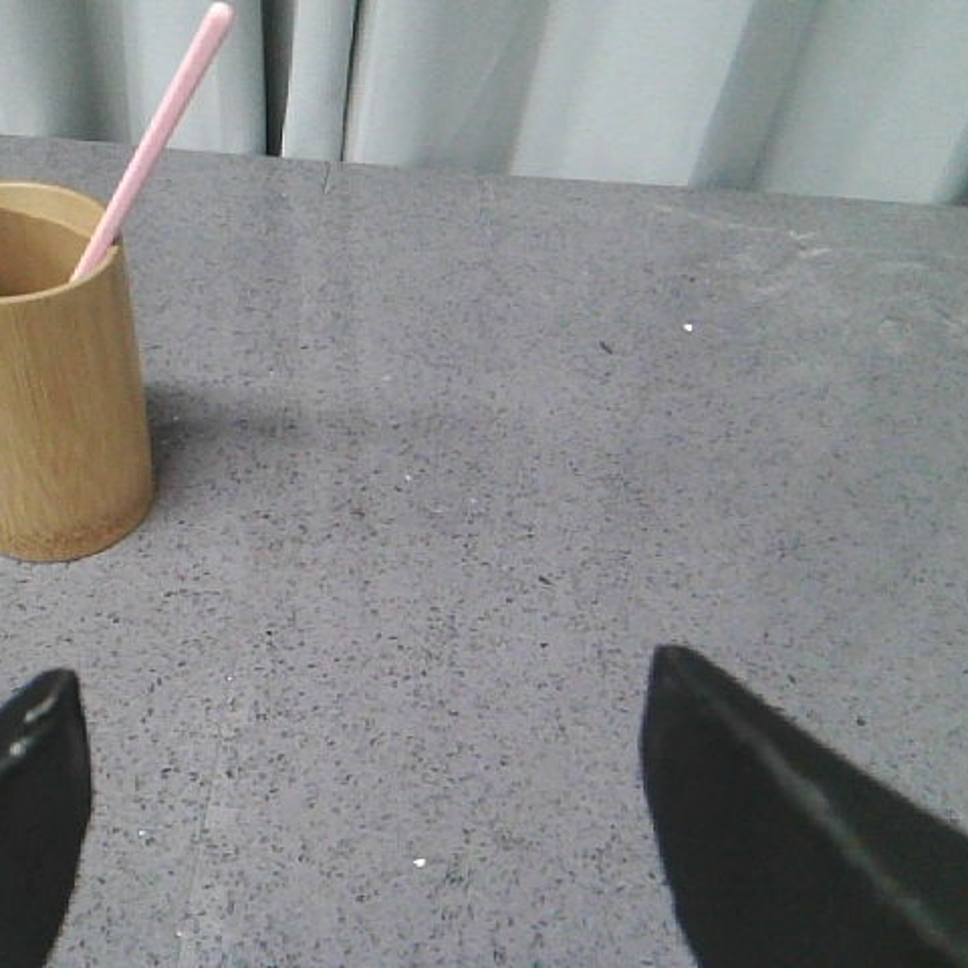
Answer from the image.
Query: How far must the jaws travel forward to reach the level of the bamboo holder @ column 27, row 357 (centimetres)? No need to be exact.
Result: 22 cm
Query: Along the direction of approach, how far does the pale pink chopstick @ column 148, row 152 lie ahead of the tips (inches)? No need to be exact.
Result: 9 in
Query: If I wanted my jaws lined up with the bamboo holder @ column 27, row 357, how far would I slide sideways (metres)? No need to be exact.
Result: Left 0.12 m
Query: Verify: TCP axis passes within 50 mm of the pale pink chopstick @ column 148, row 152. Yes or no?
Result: No
